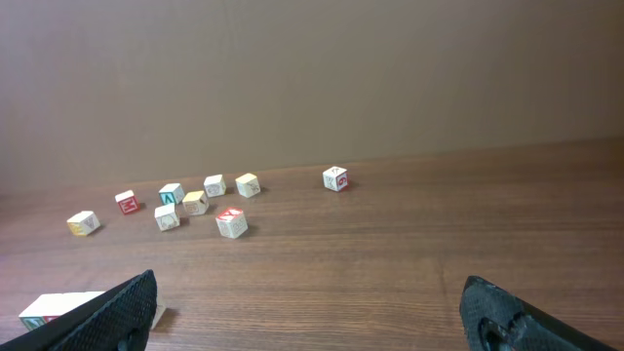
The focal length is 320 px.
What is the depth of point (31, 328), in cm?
34.2
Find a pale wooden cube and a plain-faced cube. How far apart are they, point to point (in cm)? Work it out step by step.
Pale wooden cube: pixel (248, 184), depth ≈ 55.4 cm
Plain-faced cube: pixel (334, 175), depth ≈ 52.0 cm
Offset in the image plane ≈ 15.0 cm
Depth offset = 55.4 − 52.0 = 3.4 cm
Straight-line distance = √(offset in the image plane² + depth offset²) = √(15.0² + 3.4²) = 15.4 cm
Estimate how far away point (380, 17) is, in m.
0.514
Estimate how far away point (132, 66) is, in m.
0.605
